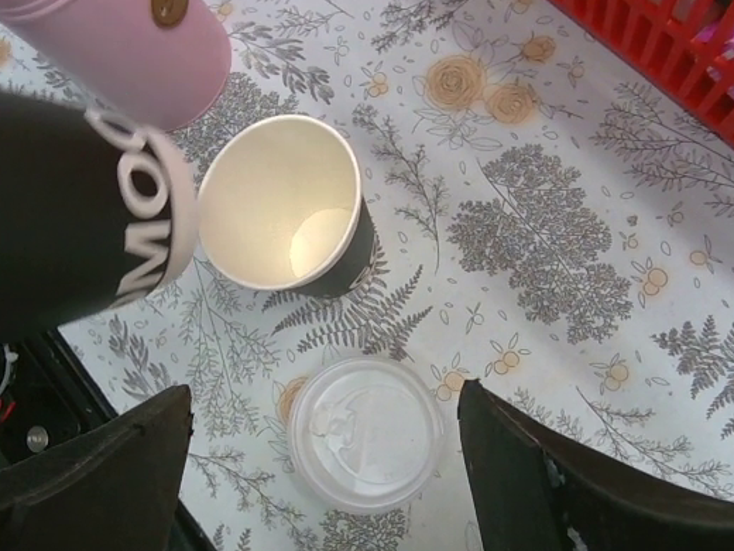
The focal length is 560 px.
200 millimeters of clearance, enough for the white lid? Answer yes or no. Yes.
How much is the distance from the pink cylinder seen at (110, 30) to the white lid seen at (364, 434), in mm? 281 millimeters.
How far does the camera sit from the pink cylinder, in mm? 320 millimeters.
